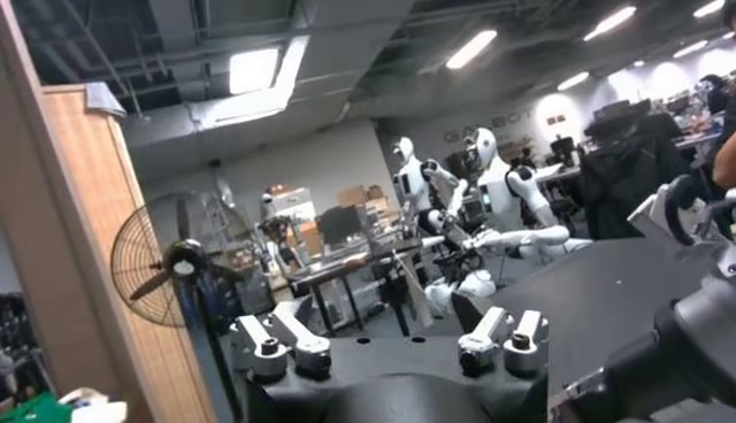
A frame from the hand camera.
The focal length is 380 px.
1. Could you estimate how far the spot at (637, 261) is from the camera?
0.70 meters
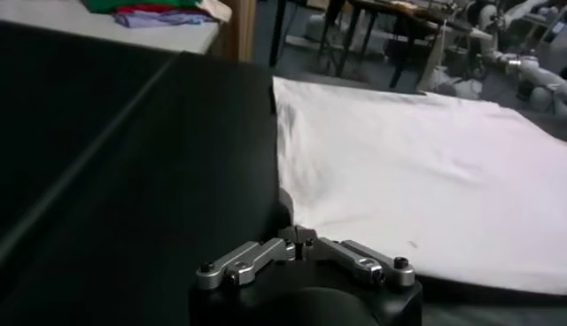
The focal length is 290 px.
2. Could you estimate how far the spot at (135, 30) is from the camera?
0.68 meters
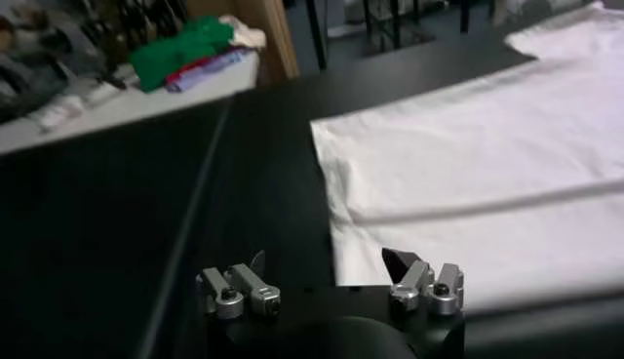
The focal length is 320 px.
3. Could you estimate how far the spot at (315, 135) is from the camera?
0.47 meters
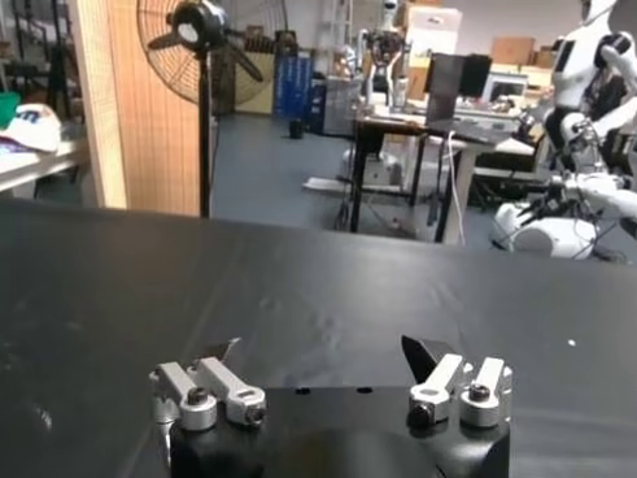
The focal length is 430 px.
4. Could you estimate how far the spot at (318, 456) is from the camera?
0.13 meters
